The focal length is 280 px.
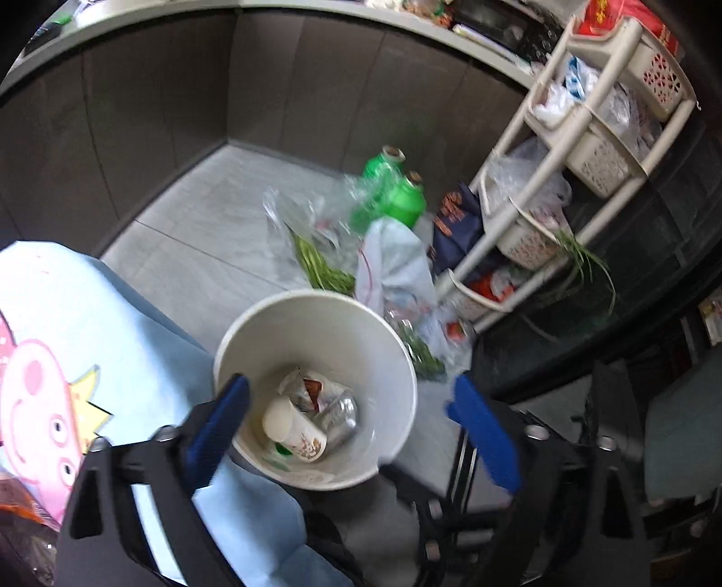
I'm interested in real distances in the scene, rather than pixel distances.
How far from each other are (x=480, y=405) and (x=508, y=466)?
0.028 m

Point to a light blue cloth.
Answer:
(90,316)

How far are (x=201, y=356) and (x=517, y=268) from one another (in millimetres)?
810

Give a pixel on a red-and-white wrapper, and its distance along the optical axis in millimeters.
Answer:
(312, 389), 441 millimeters

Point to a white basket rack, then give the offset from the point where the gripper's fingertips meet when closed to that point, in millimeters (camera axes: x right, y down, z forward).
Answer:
(564, 149), offset (401, -328, 220)

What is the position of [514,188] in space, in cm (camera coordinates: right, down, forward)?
(39.9, -28.7, 56.4)

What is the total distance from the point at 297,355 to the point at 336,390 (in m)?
0.089

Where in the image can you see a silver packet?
(341, 418)

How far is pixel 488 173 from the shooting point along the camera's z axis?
67.8 cm

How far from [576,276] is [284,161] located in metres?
1.235

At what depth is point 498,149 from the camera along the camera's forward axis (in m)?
0.661

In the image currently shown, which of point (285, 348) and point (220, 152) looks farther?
point (220, 152)

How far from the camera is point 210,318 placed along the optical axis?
71.4 centimetres

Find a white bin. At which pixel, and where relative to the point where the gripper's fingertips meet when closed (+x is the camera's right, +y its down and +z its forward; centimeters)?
(325,334), offset (-3.7, 0.5, 22.7)

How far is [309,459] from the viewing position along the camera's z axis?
0.306 metres

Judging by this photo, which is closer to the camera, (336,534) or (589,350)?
(589,350)

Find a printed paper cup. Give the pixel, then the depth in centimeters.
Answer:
(293, 429), 31.1 centimeters

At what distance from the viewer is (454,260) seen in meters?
0.754

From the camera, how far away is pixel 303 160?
112.4 cm

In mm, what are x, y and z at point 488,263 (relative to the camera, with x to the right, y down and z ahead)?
(384, -115, 722)

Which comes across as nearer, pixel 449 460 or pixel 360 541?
pixel 360 541

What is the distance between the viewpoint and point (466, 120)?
76.8cm

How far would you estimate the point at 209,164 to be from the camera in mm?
1033
